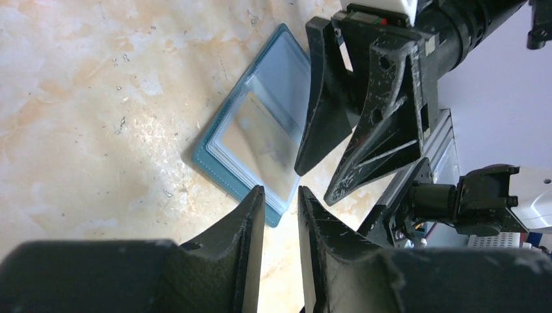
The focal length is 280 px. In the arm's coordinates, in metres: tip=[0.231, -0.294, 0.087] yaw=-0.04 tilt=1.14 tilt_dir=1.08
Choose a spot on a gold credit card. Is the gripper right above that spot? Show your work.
Gold credit card: pixel (258, 140)
Spot straight below the gripper: (206, 189)
Error right in the image: about 0.038 m
Error up in the image: about 0.040 m
Image right, in the arm's axes = (cos(yaw), sin(yaw)) = (cos(-0.04), sin(-0.04)) = (0.999, -0.040)
Image up, in the arm's axes = (-sin(yaw), cos(yaw)) = (0.040, 0.999)
Move = error right * image right + error up * image up = 0.038 * (0.999, -0.040) + 0.040 * (0.040, 0.999) = (0.040, 0.038) m
New position = tip + move = (0.231, -0.294) + (0.040, 0.038) = (0.271, -0.256) m
Length of the move = sqrt(0.040^2 + 0.038^2) = 0.055 m
Lined up (within 0.02 m)? 0.055 >= 0.02, so no
